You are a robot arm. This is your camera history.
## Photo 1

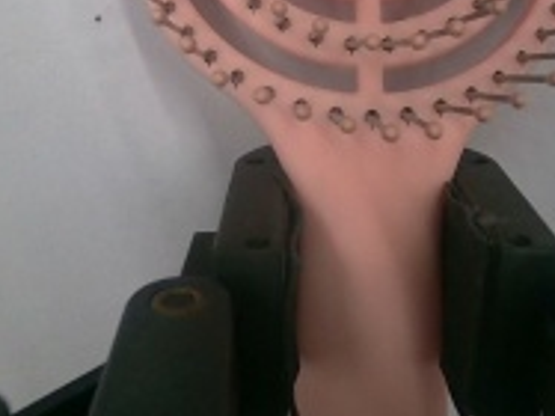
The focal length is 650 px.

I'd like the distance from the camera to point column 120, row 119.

4.3 inches

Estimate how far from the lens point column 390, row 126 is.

3.2 inches

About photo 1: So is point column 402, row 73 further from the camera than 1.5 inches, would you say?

yes

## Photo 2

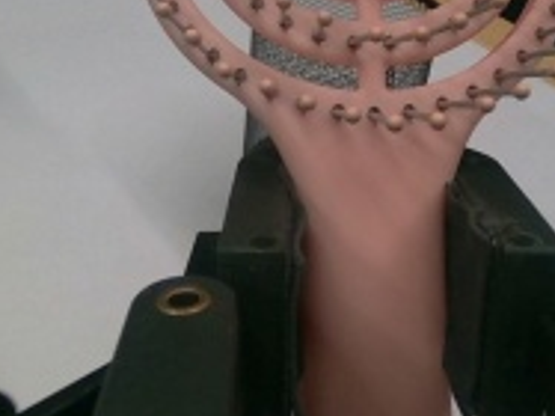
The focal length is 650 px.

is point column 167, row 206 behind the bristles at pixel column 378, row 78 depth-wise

yes

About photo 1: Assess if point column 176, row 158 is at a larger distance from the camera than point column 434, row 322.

yes

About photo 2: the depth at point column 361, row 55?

3.1 inches

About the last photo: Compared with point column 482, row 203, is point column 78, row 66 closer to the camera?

no

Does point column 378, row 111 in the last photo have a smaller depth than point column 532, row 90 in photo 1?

yes

